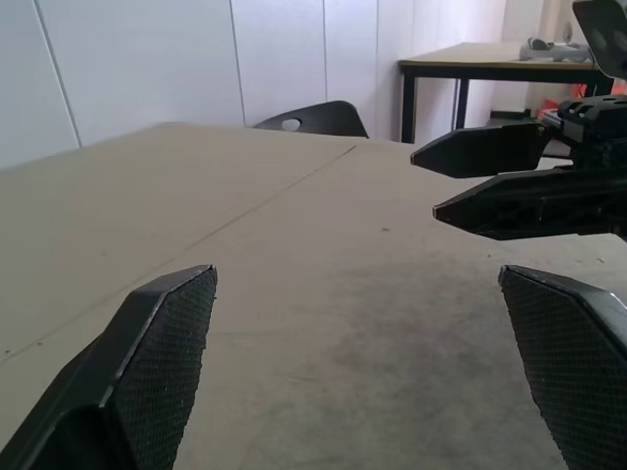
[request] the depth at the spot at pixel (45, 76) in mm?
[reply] 584 millimetres.
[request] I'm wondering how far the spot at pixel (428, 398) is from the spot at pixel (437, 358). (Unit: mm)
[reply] 28 millimetres.
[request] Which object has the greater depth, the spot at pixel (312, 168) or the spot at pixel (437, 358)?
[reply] The spot at pixel (312, 168).
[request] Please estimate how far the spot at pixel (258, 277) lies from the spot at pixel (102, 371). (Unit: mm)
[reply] 228 millimetres.
